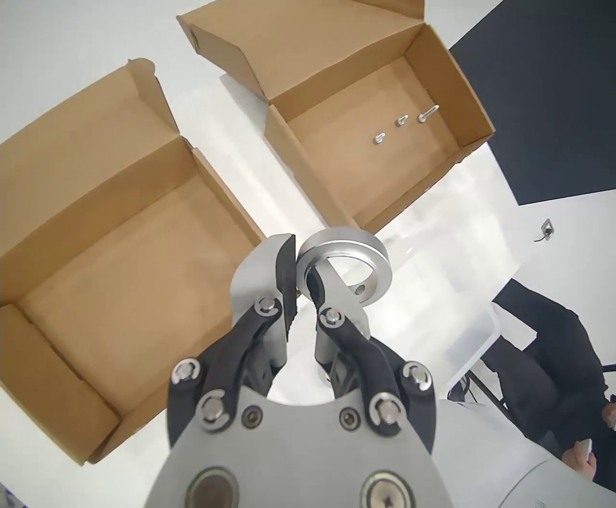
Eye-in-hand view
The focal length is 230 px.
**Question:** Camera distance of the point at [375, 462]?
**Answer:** ~2.0 inches

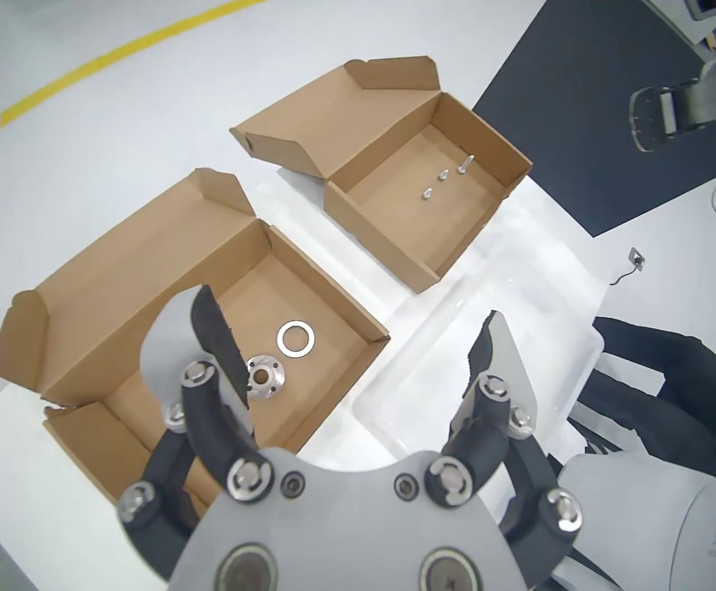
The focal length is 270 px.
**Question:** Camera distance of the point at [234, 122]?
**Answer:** ~51.5 inches

